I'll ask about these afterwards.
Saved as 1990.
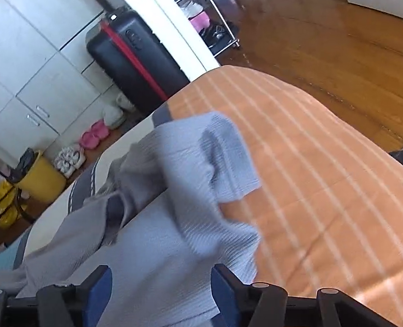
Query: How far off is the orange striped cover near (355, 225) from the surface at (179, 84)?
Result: Around 0.93 m
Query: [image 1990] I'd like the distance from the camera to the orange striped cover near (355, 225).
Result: Around 0.23 m
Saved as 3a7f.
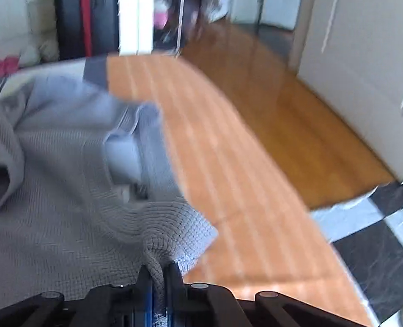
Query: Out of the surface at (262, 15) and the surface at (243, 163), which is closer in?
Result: The surface at (243, 163)
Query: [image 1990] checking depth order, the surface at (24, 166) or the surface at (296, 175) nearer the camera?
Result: The surface at (296, 175)
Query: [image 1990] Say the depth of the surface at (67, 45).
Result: Around 1.59 m
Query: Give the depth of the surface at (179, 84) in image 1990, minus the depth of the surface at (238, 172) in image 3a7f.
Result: 0.77 m
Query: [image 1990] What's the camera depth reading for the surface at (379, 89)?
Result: Around 0.90 m
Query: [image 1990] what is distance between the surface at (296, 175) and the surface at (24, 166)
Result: Around 1.48 m
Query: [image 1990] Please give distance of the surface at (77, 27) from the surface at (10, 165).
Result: Around 0.95 m
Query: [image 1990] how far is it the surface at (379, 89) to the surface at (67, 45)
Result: Around 1.55 m
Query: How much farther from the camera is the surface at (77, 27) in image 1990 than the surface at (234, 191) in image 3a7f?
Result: 1.29 m
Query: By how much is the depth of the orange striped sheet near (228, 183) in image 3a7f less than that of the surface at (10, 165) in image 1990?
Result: 1.44 m
